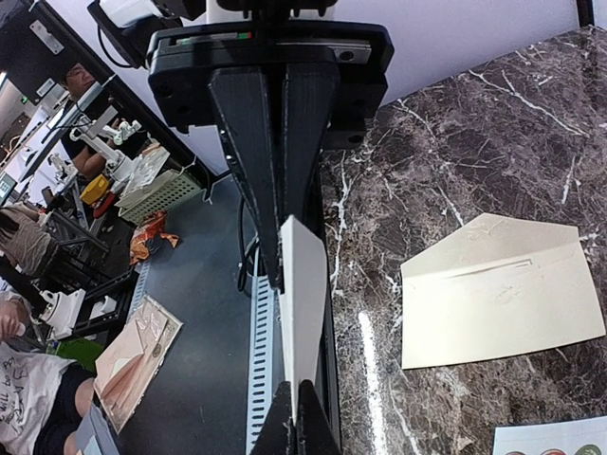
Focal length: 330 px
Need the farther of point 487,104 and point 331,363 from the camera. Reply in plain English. Farther: point 487,104
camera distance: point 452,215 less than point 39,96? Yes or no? yes
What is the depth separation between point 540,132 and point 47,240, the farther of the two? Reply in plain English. 71.1 inches behind.
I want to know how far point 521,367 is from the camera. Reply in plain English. 9.4 inches, roughly.
